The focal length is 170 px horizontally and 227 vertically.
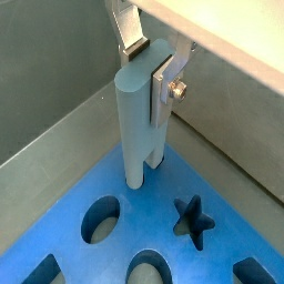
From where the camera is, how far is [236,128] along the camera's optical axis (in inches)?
10.94

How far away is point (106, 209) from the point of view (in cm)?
20.9

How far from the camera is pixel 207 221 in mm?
192

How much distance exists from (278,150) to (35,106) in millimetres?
378

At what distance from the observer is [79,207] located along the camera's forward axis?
18.7 centimetres

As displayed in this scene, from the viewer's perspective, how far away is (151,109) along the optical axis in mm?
137

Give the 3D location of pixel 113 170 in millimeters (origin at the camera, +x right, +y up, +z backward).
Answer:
(-31, -26, -212)

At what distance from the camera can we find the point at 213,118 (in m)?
0.296

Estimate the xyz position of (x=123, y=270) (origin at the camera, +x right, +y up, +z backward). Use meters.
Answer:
(-0.014, -0.090, -0.161)

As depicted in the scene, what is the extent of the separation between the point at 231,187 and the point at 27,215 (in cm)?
29.4

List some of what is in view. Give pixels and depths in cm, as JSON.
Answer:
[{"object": "bar", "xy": [135, 133], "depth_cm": 14.2}]

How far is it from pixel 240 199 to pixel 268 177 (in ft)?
0.170

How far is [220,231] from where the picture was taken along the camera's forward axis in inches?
7.16

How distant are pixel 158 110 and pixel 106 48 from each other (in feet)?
0.826

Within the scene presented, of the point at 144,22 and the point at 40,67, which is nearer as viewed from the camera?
the point at 40,67

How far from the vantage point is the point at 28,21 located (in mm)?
239

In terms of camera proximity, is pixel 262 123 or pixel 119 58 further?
pixel 119 58

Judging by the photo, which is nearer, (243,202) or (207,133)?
(243,202)
